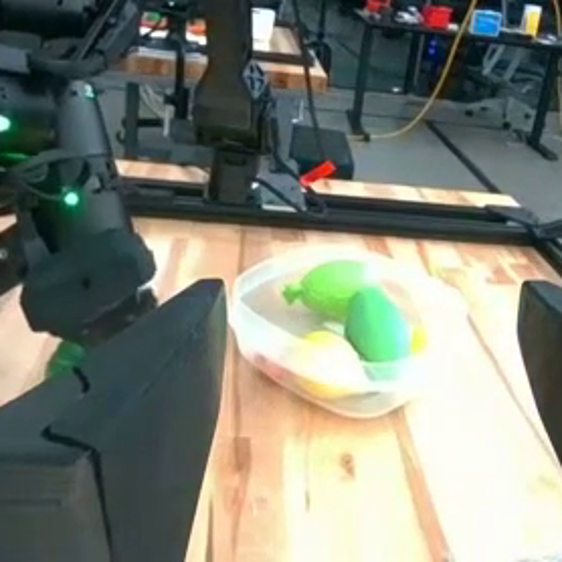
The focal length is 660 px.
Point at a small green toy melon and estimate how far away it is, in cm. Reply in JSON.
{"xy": [334, 279], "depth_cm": 53.5}
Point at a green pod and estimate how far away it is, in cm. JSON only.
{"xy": [379, 332], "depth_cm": 46.6}
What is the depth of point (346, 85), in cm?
465.2
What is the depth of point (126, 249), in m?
0.351
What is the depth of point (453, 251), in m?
0.744
